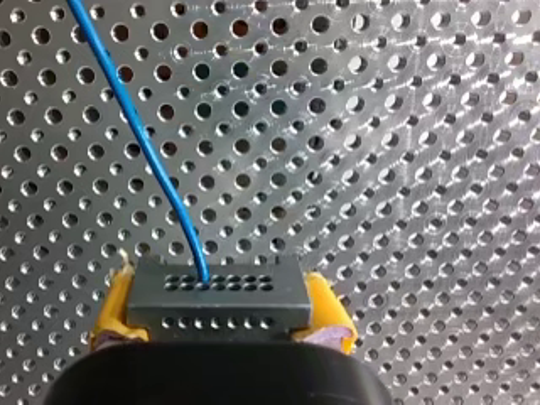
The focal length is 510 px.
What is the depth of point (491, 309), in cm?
31.7
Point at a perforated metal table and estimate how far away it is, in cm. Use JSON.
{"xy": [399, 169], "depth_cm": 28.4}
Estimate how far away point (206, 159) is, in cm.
28.2
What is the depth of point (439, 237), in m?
0.298
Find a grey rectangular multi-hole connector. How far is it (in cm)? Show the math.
Location: (215, 292)
Edge pixels: (129, 297), (309, 297)
Span in pixels = 309 − 129 = 180 px
Real span ≈ 4.1 cm
Distance = focal length × real span / span in pixels = 510 × 4.1 / 180 = 11.6 cm
